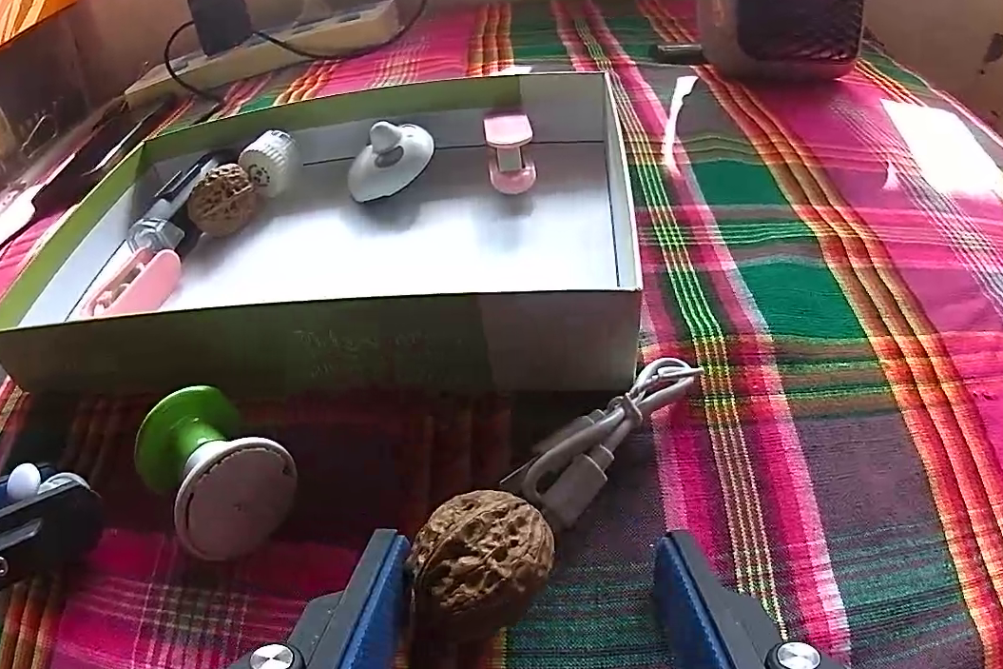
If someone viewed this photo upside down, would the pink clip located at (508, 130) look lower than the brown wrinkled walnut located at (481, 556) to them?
Yes.
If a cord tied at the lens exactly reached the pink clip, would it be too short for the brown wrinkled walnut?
No.
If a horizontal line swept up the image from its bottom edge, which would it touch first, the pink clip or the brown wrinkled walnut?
The brown wrinkled walnut.
